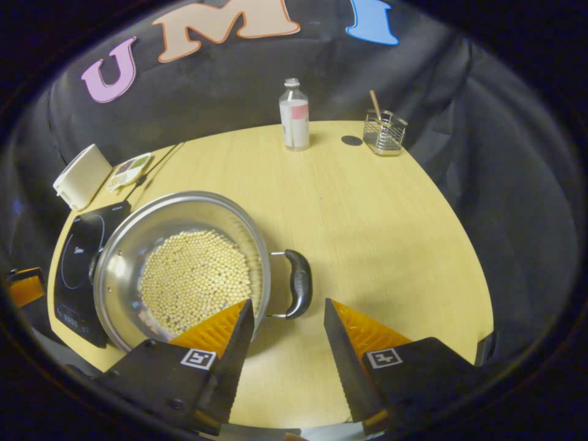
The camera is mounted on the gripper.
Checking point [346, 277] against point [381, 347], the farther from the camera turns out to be point [346, 277].
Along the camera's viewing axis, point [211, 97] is sixteen inches out.
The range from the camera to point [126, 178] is sixteen inches.
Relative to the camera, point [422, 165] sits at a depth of twenty-seven inches.
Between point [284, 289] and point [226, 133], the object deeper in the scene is point [226, 133].
